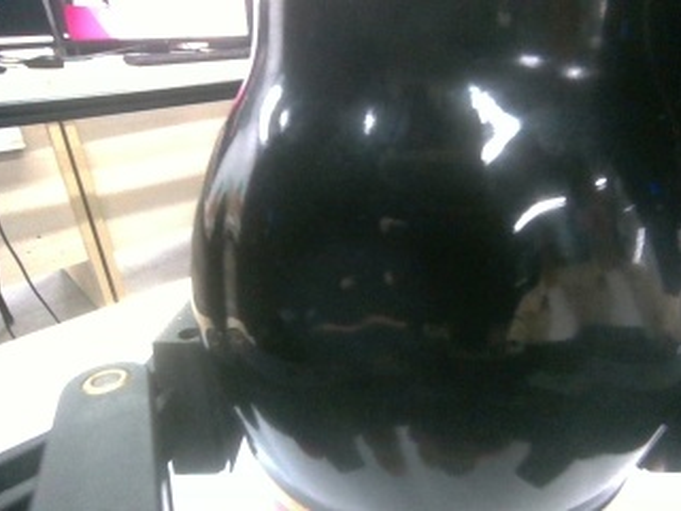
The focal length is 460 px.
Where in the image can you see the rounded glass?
(452, 265)

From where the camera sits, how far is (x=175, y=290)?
1.460 ft

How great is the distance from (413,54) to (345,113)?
0.034ft

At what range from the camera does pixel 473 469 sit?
0.205 ft

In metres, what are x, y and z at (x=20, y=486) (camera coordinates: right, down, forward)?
(-0.042, 0.031, 0.064)

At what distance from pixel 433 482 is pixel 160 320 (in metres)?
0.375

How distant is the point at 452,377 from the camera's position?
0.057 metres

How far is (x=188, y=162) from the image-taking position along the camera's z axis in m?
1.467

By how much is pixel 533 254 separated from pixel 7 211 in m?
1.426

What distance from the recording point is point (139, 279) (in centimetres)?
151.5

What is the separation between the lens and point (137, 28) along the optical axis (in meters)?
1.478

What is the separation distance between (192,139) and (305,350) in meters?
1.502

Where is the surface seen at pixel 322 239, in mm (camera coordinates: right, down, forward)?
(-2, -2, 56)

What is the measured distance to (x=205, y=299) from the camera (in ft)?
0.237

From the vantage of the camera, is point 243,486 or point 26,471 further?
point 243,486

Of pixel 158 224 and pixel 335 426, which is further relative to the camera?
pixel 158 224

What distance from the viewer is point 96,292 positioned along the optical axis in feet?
4.863

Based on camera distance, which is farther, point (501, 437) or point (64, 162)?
point (64, 162)
